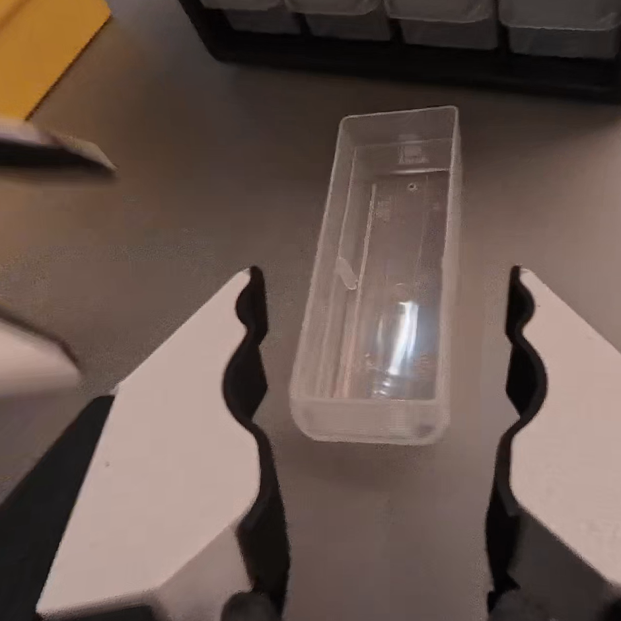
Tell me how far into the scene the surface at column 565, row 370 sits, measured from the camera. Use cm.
8.9 cm
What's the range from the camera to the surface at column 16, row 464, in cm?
27.7 cm
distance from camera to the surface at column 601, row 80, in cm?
23.7 cm
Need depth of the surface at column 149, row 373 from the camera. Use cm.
10.1 cm
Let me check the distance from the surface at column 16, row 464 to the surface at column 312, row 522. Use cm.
15.2 cm
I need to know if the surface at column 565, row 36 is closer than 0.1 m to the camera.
nope
